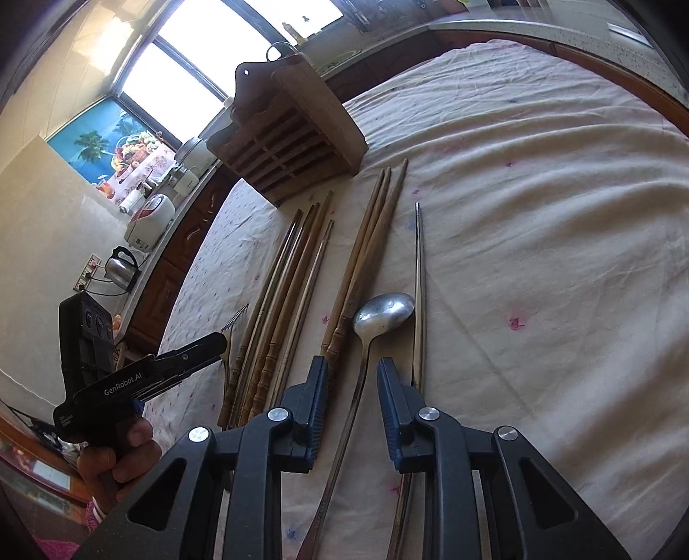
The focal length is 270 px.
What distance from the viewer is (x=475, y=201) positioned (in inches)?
5.75

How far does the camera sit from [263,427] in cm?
7.3

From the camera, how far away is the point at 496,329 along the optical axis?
105 mm

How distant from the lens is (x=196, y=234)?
1.165 metres

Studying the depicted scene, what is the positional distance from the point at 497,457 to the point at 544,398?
0.038 m

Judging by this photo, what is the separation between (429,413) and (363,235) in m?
0.137

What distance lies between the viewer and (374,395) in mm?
125

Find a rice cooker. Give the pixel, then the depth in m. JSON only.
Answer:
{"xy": [151, 220], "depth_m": 1.016}

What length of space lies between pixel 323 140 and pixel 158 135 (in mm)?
2554

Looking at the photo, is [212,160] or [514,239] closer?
[514,239]

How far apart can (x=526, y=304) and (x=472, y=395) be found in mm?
48

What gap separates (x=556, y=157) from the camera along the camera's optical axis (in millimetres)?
119

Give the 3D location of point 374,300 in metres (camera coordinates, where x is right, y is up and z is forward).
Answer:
(0.014, -0.003, 0.147)

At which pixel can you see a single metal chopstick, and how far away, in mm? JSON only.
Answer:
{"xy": [419, 280], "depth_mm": 141}

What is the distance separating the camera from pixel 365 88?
0.971 meters

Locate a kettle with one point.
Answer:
(121, 267)

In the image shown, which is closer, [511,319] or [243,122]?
[511,319]

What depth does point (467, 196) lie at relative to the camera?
0.500 feet

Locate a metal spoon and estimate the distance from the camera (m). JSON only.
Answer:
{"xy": [381, 312], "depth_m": 0.136}

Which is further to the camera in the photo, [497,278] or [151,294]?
[151,294]

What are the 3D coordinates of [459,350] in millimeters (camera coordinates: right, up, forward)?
(49, -25, 111)
